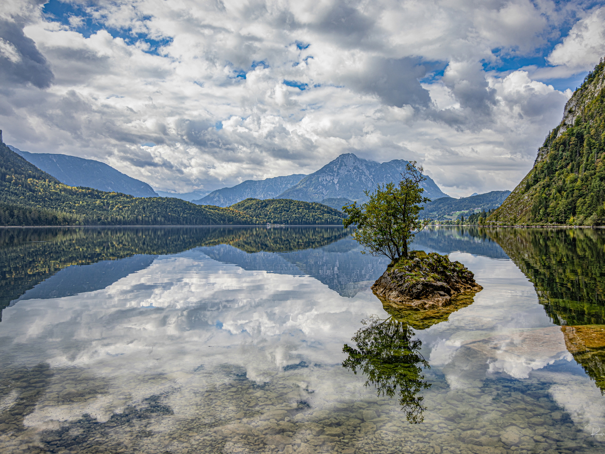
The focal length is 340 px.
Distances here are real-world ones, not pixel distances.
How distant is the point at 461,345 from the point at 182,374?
14.2 metres

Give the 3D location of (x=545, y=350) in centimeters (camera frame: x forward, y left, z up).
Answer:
(1743, -1221, -623)

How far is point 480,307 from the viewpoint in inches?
1093

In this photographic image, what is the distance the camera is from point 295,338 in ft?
66.7

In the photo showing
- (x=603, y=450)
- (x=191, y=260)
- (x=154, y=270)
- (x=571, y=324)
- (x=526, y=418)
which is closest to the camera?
(x=603, y=450)

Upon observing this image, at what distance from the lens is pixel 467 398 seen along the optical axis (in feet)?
41.4

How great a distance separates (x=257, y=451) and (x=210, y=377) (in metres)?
5.84

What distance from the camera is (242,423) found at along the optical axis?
11.0 metres

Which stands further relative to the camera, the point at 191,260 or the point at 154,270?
the point at 191,260

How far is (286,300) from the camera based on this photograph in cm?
3092

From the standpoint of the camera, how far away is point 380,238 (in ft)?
135

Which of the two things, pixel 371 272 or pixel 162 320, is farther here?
pixel 371 272

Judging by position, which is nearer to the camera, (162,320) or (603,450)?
(603,450)

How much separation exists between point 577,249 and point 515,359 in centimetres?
6928

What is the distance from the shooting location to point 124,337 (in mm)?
20367

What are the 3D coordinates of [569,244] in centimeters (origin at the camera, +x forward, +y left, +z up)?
(7998, -6142, -421)

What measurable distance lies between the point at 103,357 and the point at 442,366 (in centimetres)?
1650

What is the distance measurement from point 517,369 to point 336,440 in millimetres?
9953

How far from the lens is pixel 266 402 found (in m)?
12.3

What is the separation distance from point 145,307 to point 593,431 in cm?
2760

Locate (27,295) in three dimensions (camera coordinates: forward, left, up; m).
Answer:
(31.02, 25.20, -6.34)

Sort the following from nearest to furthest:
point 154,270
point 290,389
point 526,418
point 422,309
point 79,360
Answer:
point 526,418 → point 290,389 → point 79,360 → point 422,309 → point 154,270

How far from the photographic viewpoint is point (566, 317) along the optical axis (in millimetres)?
23897
